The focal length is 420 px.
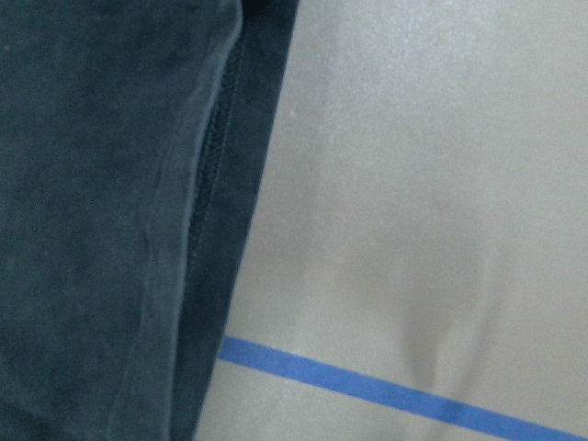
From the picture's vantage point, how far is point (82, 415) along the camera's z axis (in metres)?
0.15

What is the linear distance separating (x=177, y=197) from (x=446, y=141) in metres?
0.10

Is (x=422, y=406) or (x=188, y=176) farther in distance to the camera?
(x=422, y=406)

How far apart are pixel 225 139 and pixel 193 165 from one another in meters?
0.01

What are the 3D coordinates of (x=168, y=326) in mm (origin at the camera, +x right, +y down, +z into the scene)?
(-42, 36, 143)

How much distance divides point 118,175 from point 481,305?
5.66 inches

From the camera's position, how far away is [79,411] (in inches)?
5.80

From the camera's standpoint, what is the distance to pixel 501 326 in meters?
0.17

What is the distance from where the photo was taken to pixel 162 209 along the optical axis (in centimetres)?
14.1

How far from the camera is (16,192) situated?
0.14 meters

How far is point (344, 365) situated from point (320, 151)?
8.2 centimetres

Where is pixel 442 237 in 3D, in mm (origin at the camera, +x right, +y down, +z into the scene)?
(57, 7, 163)

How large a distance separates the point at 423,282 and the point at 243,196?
0.08 metres

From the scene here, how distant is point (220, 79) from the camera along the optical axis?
136mm

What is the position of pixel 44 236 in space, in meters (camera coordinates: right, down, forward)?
(-0.083, 0.006, 0.141)

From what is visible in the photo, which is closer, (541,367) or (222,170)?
(222,170)

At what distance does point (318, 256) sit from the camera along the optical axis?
0.16 metres

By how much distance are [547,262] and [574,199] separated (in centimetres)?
2.7

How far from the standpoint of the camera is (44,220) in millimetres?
141

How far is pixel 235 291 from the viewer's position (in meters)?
0.15

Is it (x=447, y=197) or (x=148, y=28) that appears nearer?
(x=148, y=28)
